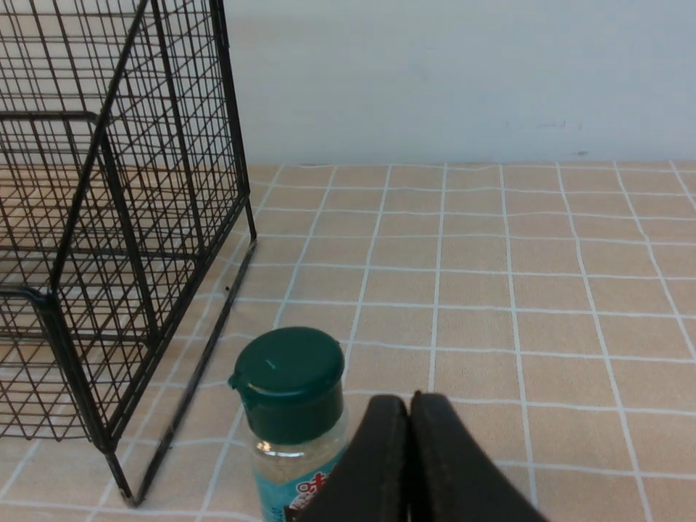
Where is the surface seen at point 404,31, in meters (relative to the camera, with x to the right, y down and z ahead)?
(0.046, -0.185, 0.532)

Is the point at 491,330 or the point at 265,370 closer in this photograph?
the point at 265,370

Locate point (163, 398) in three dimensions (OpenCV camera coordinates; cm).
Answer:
(-9.9, 7.4, 35.9)

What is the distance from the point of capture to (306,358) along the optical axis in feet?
0.743

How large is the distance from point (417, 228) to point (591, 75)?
0.199m

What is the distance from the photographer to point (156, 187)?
20.92 inches

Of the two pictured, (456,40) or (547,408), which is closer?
(547,408)

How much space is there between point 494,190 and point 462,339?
0.200 meters

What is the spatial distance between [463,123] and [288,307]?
25.3cm

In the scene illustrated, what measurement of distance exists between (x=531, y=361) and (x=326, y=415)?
18.4 centimetres

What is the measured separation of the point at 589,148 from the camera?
1.887ft

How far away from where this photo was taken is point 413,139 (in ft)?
1.920

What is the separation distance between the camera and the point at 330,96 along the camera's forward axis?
57.0cm

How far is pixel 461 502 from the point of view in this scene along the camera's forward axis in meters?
0.076

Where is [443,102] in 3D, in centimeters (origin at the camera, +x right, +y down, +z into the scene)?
(8.2, -13.6, 56.3)

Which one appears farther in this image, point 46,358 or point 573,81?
point 573,81

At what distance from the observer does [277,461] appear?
0.759 ft

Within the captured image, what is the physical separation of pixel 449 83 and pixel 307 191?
15.1cm

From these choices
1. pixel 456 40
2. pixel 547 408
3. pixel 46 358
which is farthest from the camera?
pixel 456 40

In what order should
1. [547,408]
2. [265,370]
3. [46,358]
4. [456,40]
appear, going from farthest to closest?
[456,40]
[46,358]
[547,408]
[265,370]

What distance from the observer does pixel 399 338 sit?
39.3 cm

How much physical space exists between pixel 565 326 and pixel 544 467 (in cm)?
11.2

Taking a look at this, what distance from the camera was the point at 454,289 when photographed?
1.421ft
